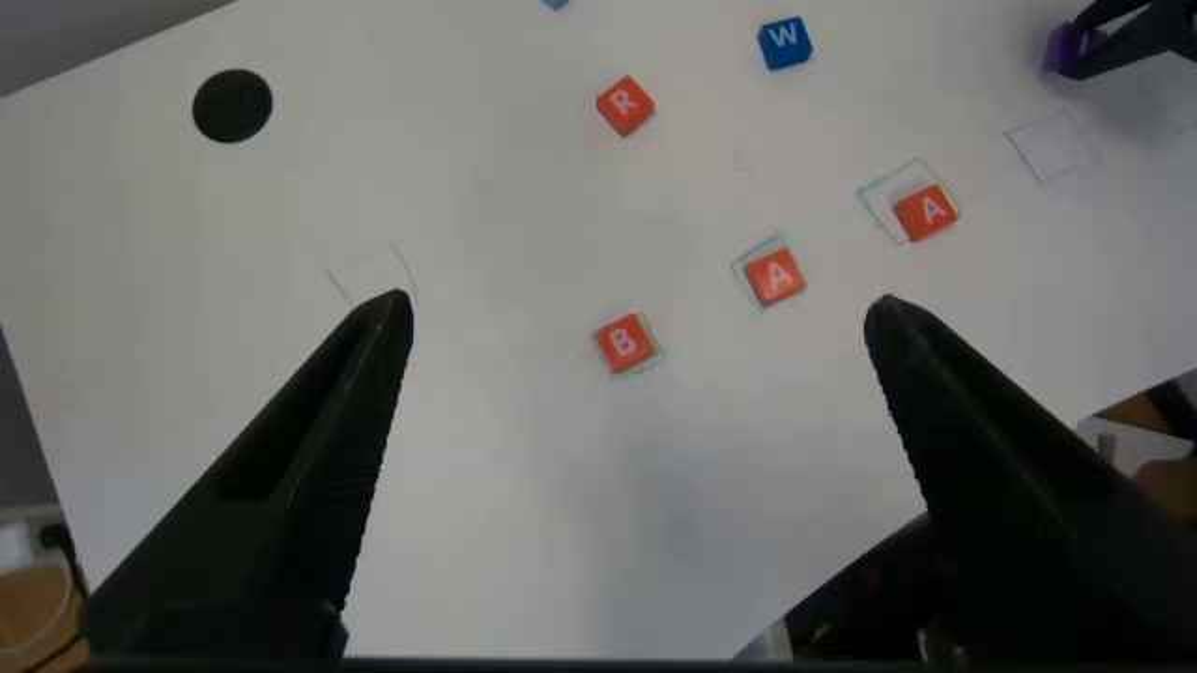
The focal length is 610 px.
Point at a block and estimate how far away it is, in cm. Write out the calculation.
Location: (625, 103)
Endpoints: (611, 88), (640, 122)
Size in the image = √((640 - 611)² + (122 - 88)²) = 45 px
Actual size ≈ 3.2 cm
Distance = focal length × actual size / size in the image = 610 × 3.2 / 45 = 43.4 cm
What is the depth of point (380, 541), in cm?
38.8
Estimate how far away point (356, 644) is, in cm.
37.7
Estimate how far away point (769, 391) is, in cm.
40.6
